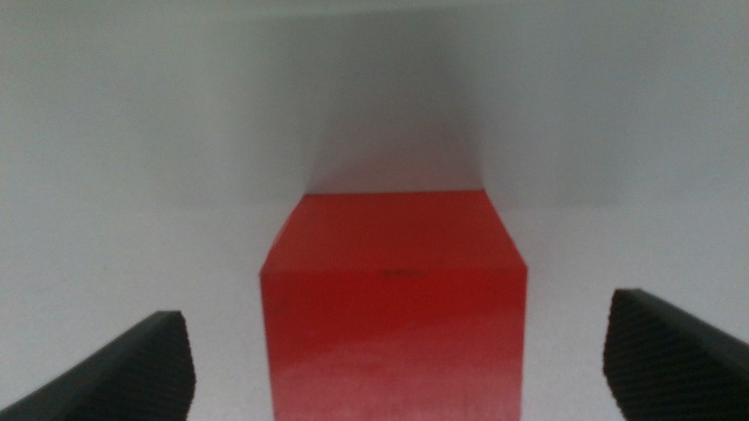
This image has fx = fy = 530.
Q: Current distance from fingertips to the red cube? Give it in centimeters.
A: about 2.0cm
